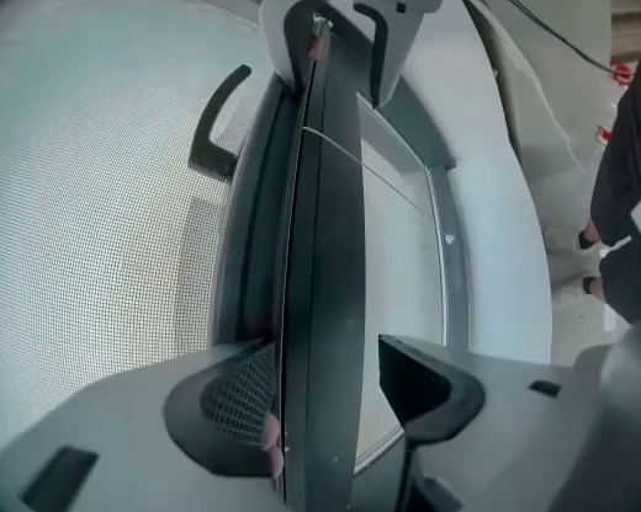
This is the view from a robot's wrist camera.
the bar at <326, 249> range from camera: 14.2 centimeters
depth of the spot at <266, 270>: 11.4 centimeters
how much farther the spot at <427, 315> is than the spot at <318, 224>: 34.9 centimeters
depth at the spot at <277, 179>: 12.8 centimeters
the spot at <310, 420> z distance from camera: 10.7 centimeters
